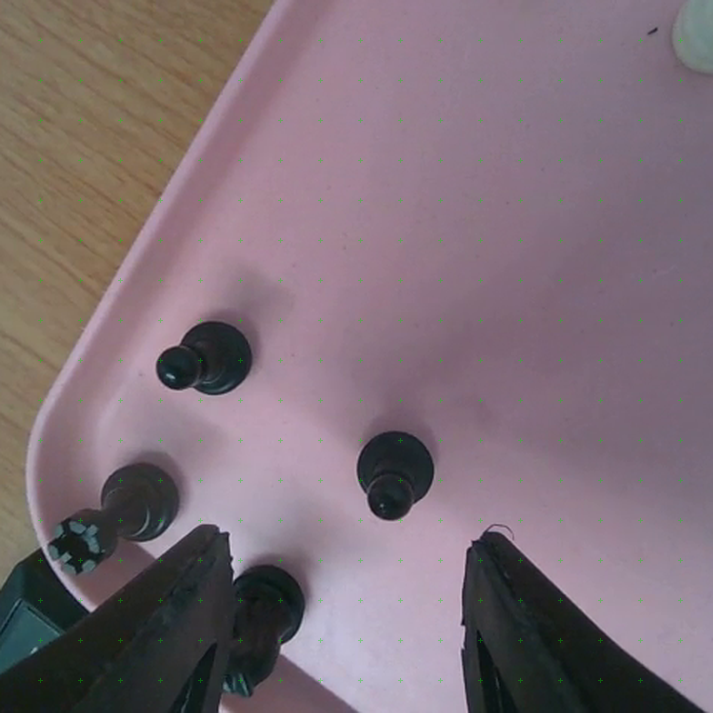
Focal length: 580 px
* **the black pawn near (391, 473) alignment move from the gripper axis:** right 0.3 in / up 0.3 in
